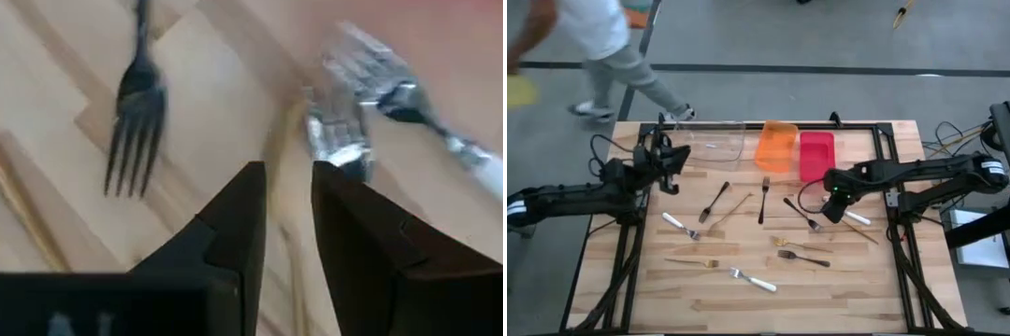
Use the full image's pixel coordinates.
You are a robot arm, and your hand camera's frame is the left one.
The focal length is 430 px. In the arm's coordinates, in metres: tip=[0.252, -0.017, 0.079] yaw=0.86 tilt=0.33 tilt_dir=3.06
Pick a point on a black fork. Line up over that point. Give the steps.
Black fork: pixel (138, 101)
Going straight down, the gripper lands at: (320, 129)
Offset right in the picture ~ -0.086 m
Offset up in the picture ~ 0.011 m
Picture right, in the arm's axes = (cos(yaw), sin(yaw)) = (cos(0.86), sin(0.86)) = (0.652, 0.758)
Picture up, in the arm's axes = (-sin(yaw), cos(yaw)) = (-0.758, 0.652)
Move = offset right * picture right + offset up * picture up = -0.086 * (0.652, 0.758) + 0.011 * (-0.758, 0.652) = (-0.064, -0.058) m
New position = tip + move = (0.252, -0.017) + (-0.064, -0.058) = (0.188, -0.075) m
Distance to move = sqrt((-0.064)**2 + (-0.058)**2) = 0.086 m
Lined up before the move (within 0.02 m)? 0.086 >= 0.02, so no
